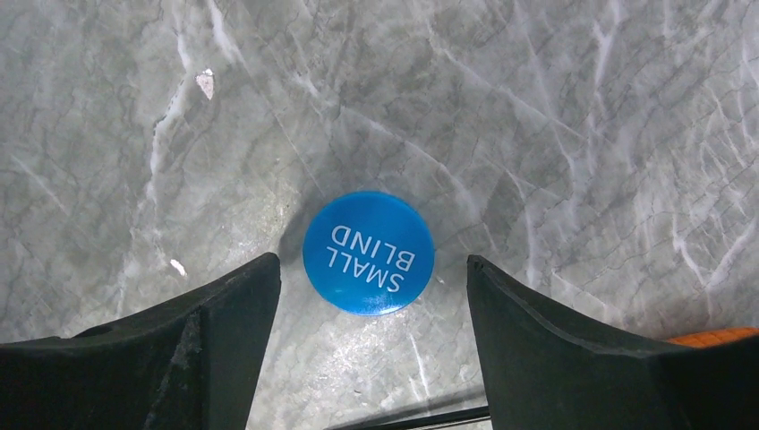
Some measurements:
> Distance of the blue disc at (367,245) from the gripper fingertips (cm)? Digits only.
0.7
